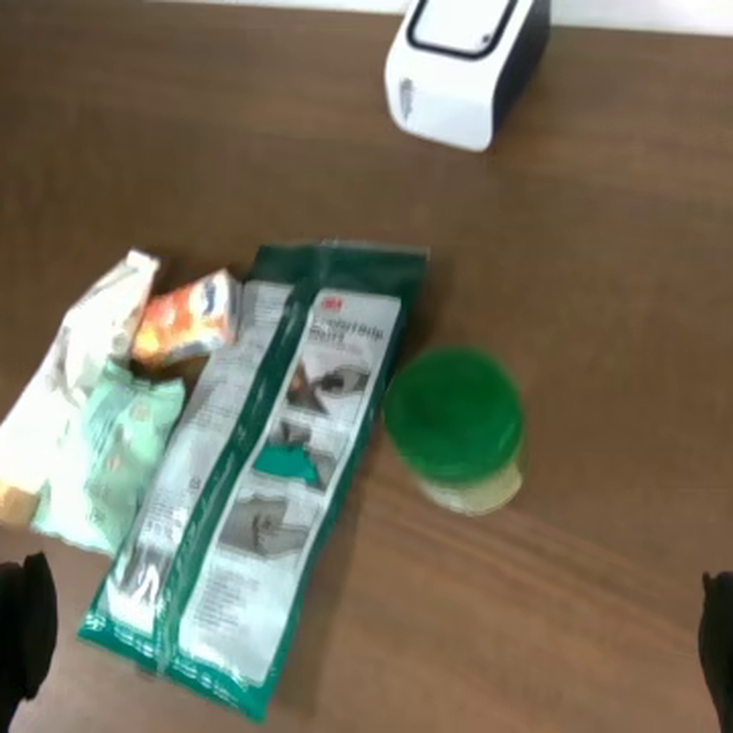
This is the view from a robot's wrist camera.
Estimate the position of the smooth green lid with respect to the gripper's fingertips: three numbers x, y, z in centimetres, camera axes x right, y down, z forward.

(4.3, -1.3, 22.1)

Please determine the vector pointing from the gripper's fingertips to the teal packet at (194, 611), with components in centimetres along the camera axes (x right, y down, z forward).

(-9.6, 10.6, 28.0)

